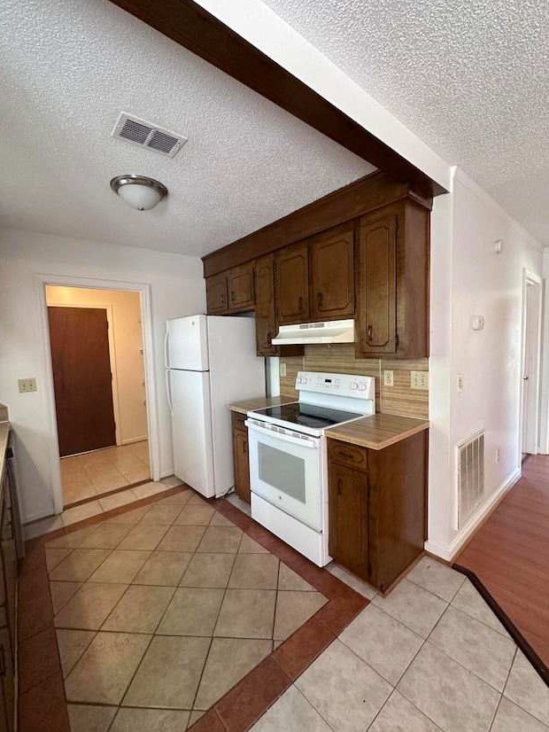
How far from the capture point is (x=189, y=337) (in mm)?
2886

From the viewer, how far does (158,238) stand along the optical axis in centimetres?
287

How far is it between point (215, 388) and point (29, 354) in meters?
1.54

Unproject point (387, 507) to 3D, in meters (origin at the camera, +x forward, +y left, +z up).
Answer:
(1.75, -0.62, -0.78)

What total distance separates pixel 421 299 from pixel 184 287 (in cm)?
247

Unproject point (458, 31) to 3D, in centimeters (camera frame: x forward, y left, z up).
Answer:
(102, -59, 107)

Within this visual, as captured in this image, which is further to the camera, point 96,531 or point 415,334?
point 96,531

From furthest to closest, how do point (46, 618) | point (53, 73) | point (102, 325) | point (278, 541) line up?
point (102, 325)
point (278, 541)
point (46, 618)
point (53, 73)

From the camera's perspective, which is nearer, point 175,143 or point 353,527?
point 175,143

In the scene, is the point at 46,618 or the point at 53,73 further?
the point at 46,618

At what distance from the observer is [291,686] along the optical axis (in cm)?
134

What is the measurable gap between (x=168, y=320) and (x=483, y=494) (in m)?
3.22

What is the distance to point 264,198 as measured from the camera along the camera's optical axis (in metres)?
2.14

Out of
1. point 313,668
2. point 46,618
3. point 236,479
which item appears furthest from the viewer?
point 236,479

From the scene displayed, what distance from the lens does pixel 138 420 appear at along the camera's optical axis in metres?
4.79

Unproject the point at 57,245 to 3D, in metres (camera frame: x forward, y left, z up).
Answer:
(2.72, 1.87, 1.04)

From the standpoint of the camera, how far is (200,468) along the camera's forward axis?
2.91 m

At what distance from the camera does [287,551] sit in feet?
7.16

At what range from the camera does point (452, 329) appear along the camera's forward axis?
1.92 m

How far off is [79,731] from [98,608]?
616 millimetres

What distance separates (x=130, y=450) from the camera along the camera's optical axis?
4.39 m

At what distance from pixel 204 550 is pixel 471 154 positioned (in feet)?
9.68

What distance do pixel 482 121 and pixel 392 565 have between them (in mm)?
2323
